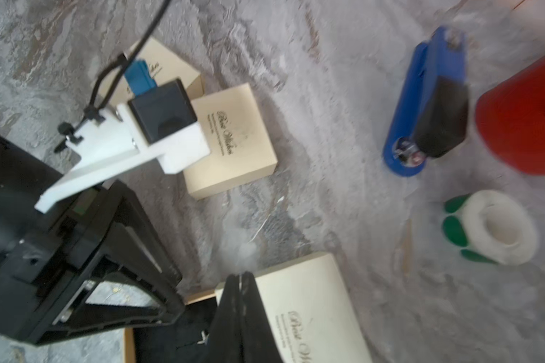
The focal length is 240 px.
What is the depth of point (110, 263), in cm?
13.4
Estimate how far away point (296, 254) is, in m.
0.215
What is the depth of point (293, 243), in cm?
21.9
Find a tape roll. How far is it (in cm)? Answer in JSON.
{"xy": [494, 229], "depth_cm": 19.7}
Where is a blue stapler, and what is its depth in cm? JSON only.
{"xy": [426, 102], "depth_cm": 20.9}
